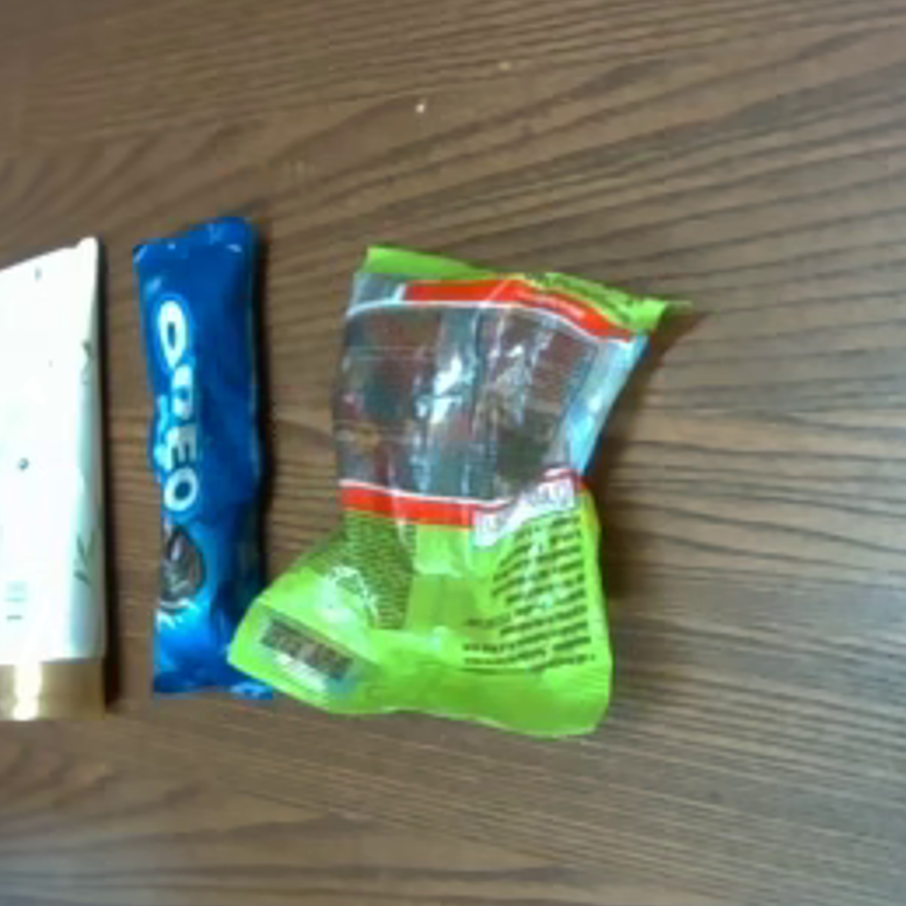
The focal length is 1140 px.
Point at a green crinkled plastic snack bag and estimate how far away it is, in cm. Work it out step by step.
Position in the image: (432, 617)
Opposite edges: (416, 706), (483, 271)
Size in the image = sqrt((483 - 416)**2 + (706 - 271)**2) = 440 px
Real size ~ 14.8 cm
Distance from the camera = focal length * real size / size in the image = 1140 * 14.8 / 440 = 38.3 cm
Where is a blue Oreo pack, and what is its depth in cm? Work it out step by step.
Position in the image: (190, 267)
Opposite edges: (195, 229), (203, 687)
Size in the image = sqrt((203 - 195)**2 + (687 - 229)**2) = 458 px
Real size ~ 18.5 cm
Distance from the camera = focal length * real size / size in the image = 1140 * 18.5 / 458 = 46.0 cm
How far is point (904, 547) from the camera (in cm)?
35.2
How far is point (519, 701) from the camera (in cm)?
36.9
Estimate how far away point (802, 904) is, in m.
0.37
